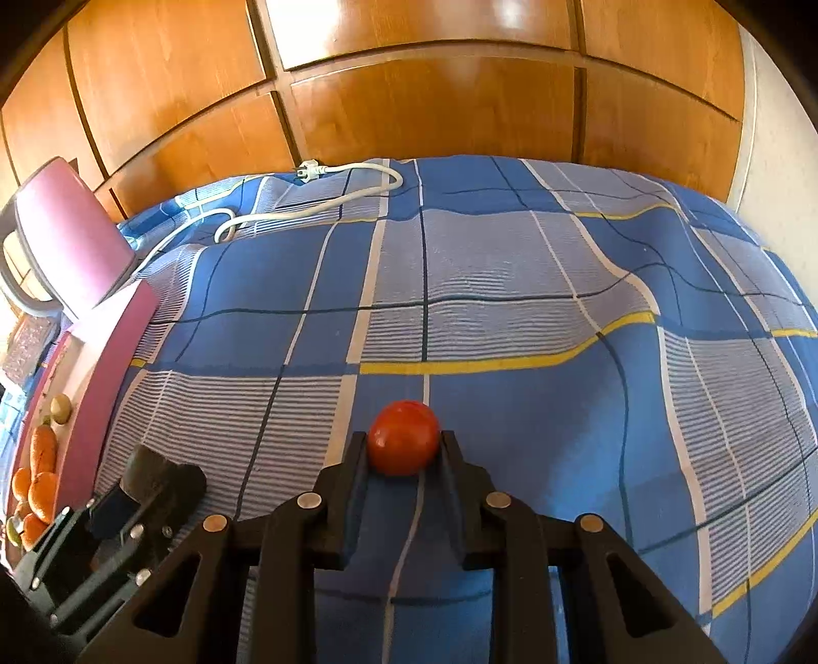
Planning a pinch grasp on the small red tomato: how wide is it, in centimetres? Number only. -> 2.5
From this vantage point, how far off is the small red tomato, in centimetres? Number only. -> 10.6
